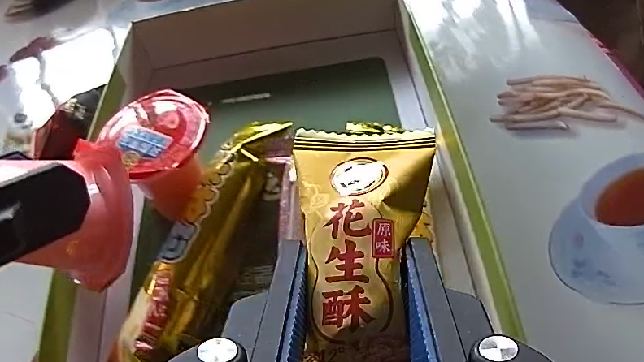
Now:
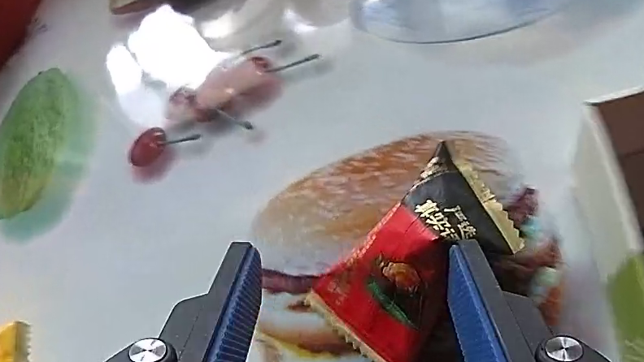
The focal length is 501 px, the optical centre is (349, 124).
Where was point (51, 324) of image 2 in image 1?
out of view
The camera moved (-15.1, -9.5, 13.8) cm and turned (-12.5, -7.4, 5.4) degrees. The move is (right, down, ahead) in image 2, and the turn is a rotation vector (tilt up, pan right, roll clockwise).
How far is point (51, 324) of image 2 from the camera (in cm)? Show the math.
Same point in image 1: out of view, so can't triangulate
Estimated depth ≈ 16.1 cm
